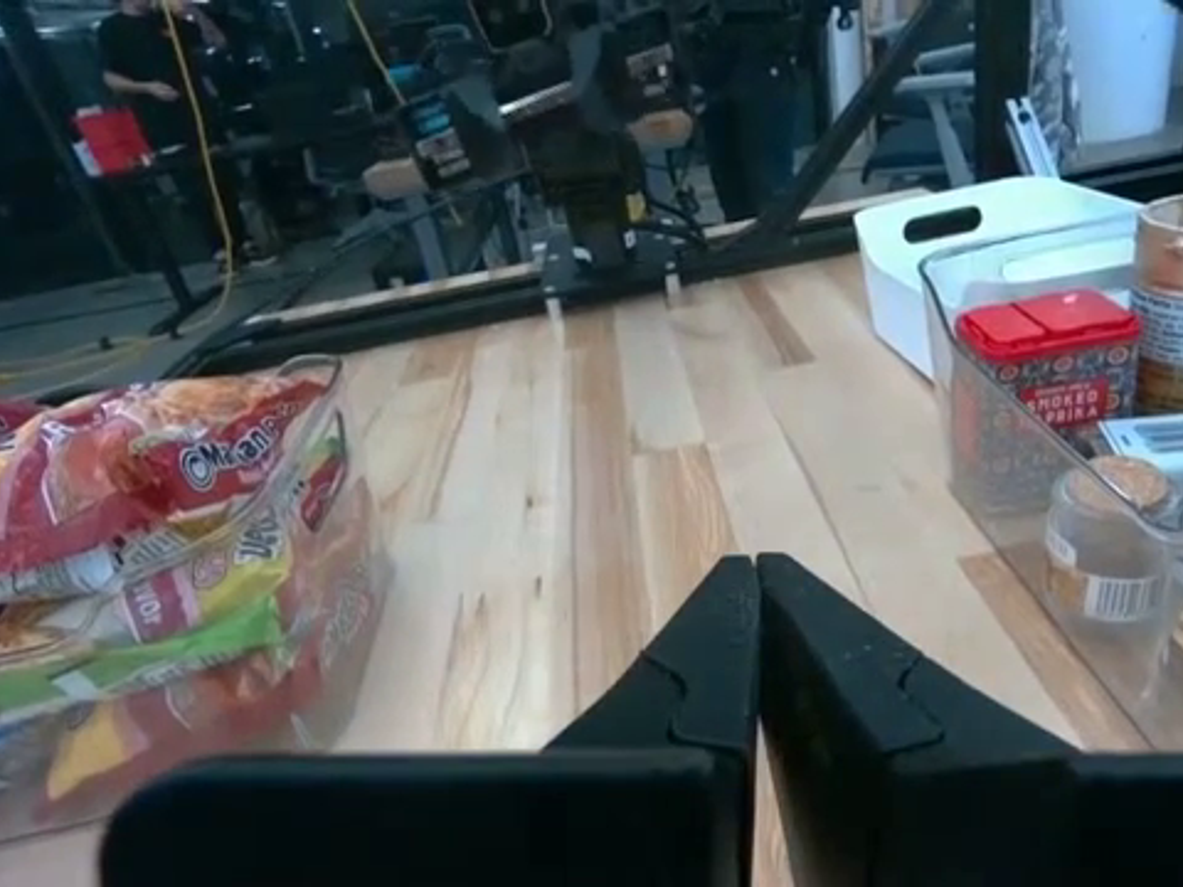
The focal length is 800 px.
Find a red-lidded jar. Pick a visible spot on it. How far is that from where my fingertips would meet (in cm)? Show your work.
Where the fingertips would meet: at (764, 590), depth ≈ 11.0 cm
Red-lidded jar: at (1056, 343), depth ≈ 31.6 cm
Ahead = object depth − fingertip depth = 31.6 − 11.0 = 20.6 cm
Right of the fingertips ≈ 13.5 cm
Down from the fingertips ≈ -6.2 cm
Total distance = √(ahead² + right² + down²) = √(20.6² + 13.5² + (-6.2)²) = 25.4 cm
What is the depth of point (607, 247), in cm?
70.5
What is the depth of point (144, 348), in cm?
373.4
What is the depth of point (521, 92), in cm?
49.9
